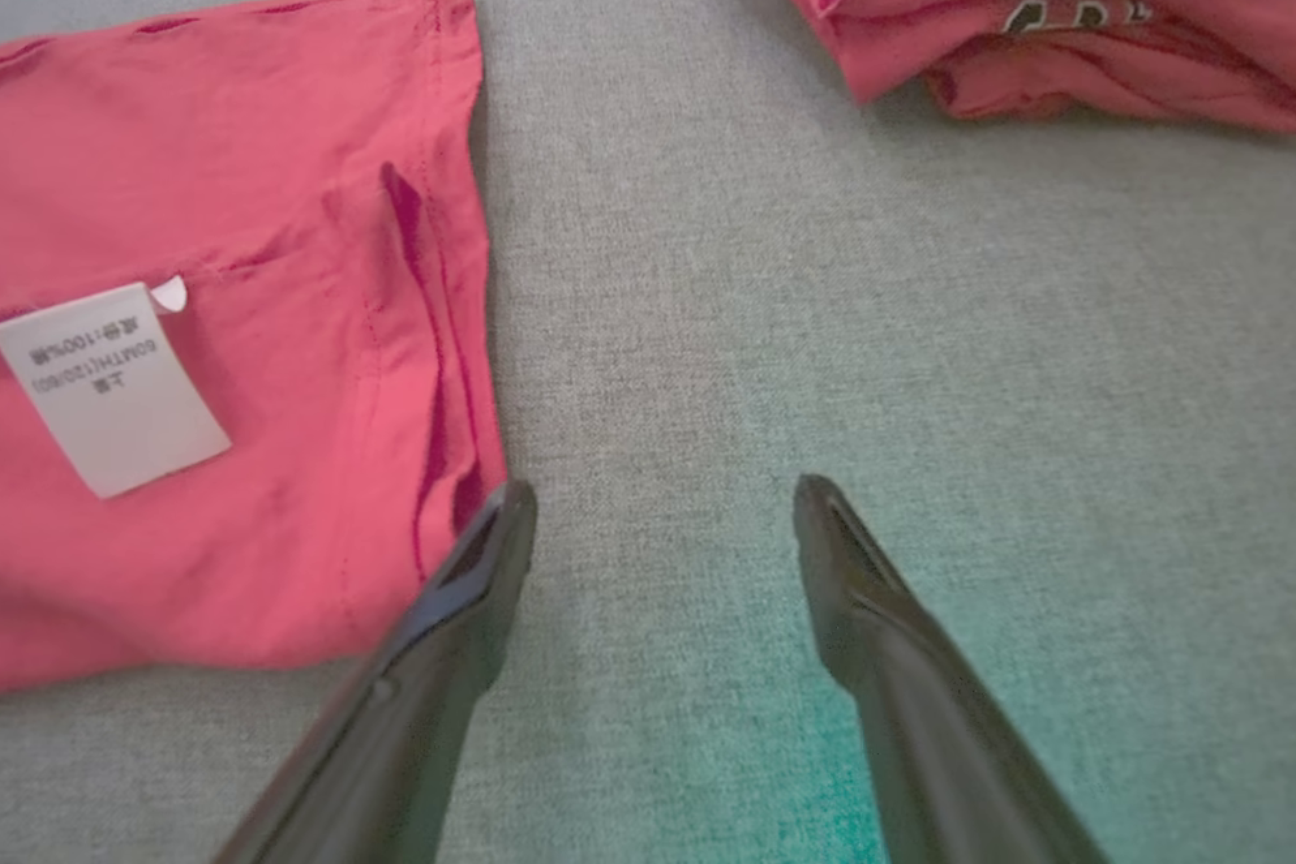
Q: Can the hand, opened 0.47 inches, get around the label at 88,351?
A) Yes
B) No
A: B
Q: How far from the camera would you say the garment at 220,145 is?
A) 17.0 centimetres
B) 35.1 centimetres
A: A
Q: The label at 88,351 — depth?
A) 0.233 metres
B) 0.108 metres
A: B
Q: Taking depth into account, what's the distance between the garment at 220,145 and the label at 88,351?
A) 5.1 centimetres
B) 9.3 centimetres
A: B
